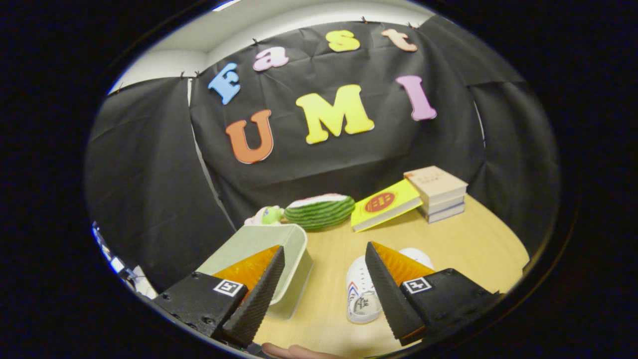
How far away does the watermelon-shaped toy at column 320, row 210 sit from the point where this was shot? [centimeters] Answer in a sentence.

Looking through the camera, the watermelon-shaped toy at column 320, row 210 is about 59.6 cm away.

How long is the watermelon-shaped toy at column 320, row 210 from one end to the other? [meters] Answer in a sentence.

Taking its longest dimension, the watermelon-shaped toy at column 320, row 210 measures about 0.287 m.

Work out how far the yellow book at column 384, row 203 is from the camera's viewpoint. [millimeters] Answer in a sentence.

The yellow book at column 384, row 203 sits 570 mm from the camera.

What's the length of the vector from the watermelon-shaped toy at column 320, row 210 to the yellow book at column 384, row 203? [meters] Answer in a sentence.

A straight line from the watermelon-shaped toy at column 320, row 210 to the yellow book at column 384, row 203 would be 0.243 m long.

